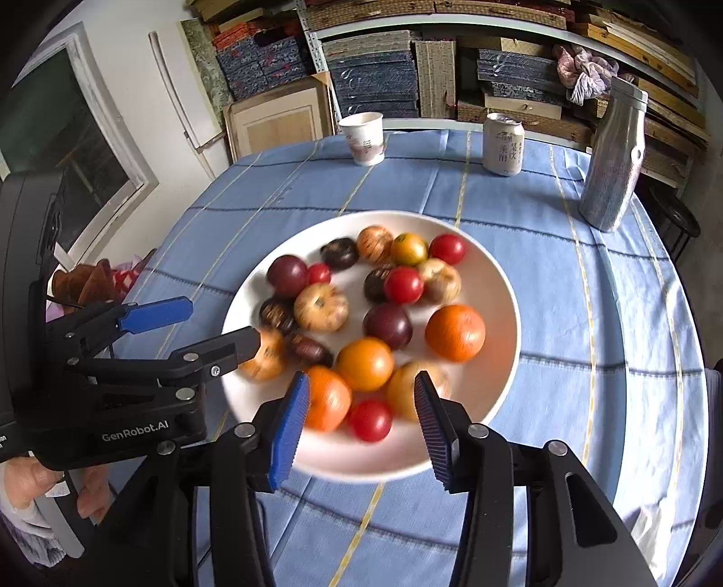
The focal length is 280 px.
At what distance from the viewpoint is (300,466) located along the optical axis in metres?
0.161

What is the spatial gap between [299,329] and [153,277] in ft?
1.129

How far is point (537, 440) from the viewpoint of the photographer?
0.548ft

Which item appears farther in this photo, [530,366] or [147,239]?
[147,239]

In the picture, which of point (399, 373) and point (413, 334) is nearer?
point (399, 373)

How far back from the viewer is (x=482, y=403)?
171 millimetres

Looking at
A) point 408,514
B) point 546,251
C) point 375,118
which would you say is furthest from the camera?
point 375,118

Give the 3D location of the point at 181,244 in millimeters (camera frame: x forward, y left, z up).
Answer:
(415, 327, 115)

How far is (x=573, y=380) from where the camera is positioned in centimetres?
18.4

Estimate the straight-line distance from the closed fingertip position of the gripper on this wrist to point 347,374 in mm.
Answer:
59

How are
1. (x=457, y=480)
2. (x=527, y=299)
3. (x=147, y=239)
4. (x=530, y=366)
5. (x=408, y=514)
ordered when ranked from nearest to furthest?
(x=457, y=480) → (x=408, y=514) → (x=530, y=366) → (x=527, y=299) → (x=147, y=239)

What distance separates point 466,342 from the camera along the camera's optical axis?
185mm

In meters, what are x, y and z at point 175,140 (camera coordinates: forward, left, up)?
(0.981, 0.961, 0.855)

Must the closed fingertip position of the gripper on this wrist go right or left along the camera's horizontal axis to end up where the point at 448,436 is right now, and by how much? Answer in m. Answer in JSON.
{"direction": "right", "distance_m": 0.025}

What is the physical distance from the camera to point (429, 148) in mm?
435

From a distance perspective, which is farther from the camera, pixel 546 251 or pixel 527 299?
pixel 546 251

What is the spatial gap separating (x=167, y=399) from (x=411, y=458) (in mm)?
146

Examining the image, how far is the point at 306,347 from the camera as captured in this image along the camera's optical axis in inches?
7.92

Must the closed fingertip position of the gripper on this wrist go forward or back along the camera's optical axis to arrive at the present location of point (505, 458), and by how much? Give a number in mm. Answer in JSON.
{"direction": "back", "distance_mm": 68}

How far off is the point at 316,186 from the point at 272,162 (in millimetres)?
213

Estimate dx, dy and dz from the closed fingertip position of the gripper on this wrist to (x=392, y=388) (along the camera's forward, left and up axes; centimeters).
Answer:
(5.2, -1.8, -1.8)

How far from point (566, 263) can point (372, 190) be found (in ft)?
0.930

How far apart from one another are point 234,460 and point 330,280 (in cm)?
23.4

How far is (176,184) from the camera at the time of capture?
108.6 centimetres

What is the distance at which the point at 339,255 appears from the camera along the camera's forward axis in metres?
0.273

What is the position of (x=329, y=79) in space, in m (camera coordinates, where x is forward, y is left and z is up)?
(0.928, 0.152, 1.026)

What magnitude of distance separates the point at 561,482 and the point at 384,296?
0.199m
